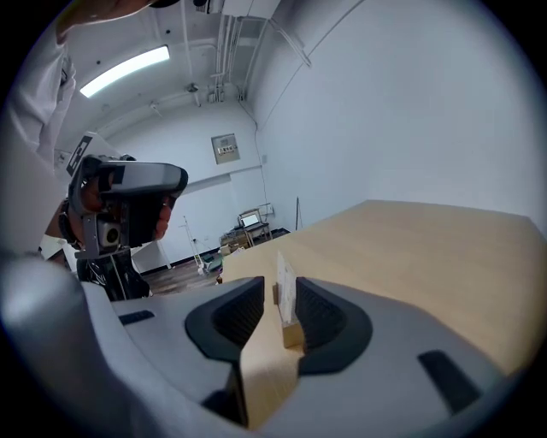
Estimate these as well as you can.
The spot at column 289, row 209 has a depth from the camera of 2.1 meters.
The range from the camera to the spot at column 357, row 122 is 0.7 meters.
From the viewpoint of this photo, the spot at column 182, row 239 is 2.2 meters away.
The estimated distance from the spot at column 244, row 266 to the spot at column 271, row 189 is 2.2 meters.
